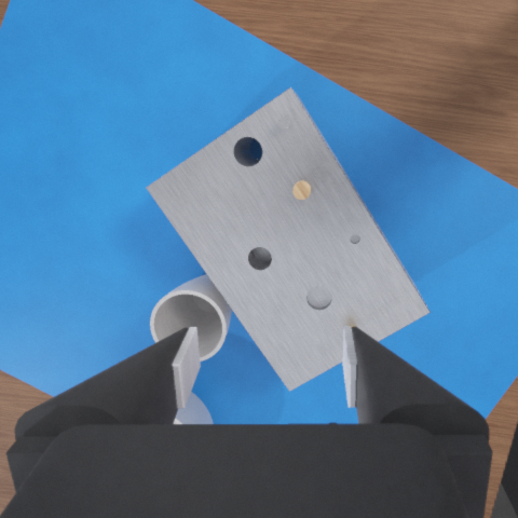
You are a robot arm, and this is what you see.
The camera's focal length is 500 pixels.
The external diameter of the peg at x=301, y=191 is 1.3 centimetres.
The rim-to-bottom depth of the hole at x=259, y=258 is 2.7 centimetres.
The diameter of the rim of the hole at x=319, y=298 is 2.0 centimetres.
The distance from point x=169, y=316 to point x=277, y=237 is 12.5 centimetres.
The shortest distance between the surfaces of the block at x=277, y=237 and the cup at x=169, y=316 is 0.6 centimetres.
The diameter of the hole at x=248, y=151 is 2.1 centimetres.
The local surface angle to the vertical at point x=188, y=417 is 4 degrees.
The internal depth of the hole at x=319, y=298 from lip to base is 0.6 centimetres.
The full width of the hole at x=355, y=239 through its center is 0.7 centimetres.
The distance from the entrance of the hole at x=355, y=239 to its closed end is 0.5 centimetres.
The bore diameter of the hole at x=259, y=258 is 1.8 centimetres.
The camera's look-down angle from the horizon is 74 degrees.
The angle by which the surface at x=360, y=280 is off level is 0 degrees.
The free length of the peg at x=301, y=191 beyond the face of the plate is 1.0 centimetres.
